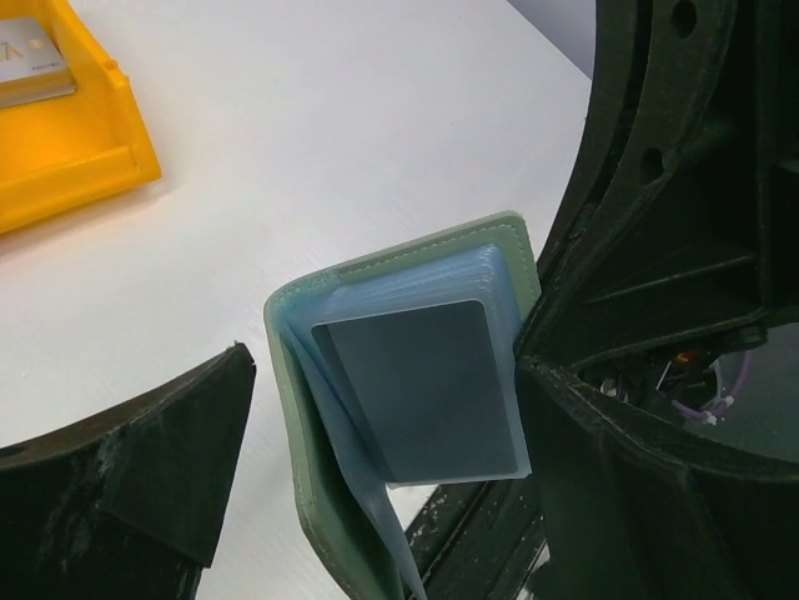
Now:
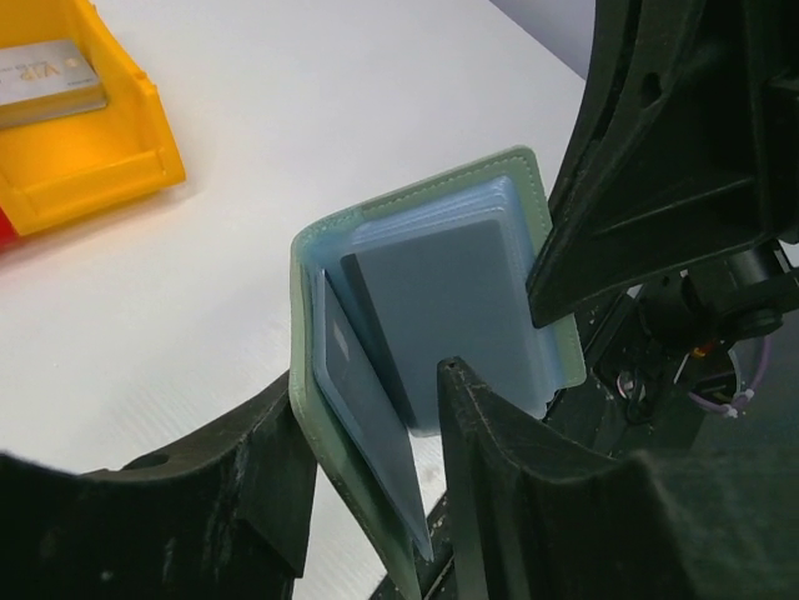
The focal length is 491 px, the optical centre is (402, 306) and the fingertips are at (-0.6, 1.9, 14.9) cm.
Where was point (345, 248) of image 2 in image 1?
[318, 316]
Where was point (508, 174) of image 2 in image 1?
[496, 242]
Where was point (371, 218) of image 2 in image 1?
[348, 281]
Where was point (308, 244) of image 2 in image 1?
[281, 308]
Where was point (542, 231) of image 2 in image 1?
[530, 297]
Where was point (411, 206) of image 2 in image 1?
[391, 271]
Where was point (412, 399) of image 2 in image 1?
[389, 459]
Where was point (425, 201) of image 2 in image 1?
[406, 267]
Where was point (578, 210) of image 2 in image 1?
[569, 281]
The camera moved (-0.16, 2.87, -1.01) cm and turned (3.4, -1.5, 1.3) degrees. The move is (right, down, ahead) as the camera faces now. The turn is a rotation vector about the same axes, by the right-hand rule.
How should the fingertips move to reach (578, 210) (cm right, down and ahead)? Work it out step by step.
Same point in image 1: (569, 281)
Lens distortion: small
With the camera's turn undone = (569, 281) rotated by (-3.4, 1.5, -1.3) degrees = (583, 306)
Parallax in y = 306 − 210 = 96 px
Pixels from centre = 306 − 306 = 0 px
Depth = (focal length × move down − pixels from centre × move ahead) ÷ parallax = (491 × 2.87 − 0 × (-1.01)) ÷ 96 = (1409.17 − 0) ÷ 96 = 1409.17 ÷ 96 = 14.7 cm
Right of the camera = (x − centre x) × depth ÷ focal length = (578 − 402) × 14.7 ÷ 491 = 5.3 cm
Down from the camera = (y − centre y) × depth ÷ focal length = (210 − 306) × 14.7 ÷ 491 = -2.9 cm
Offset = (right, down, depth) − fingertips = (5.3, -2.9, 14.7) − (-0.6, 1.9, 14.9) = (5.9, -4.8, -0.2) cm
Would closing now pinch that exact spot? no
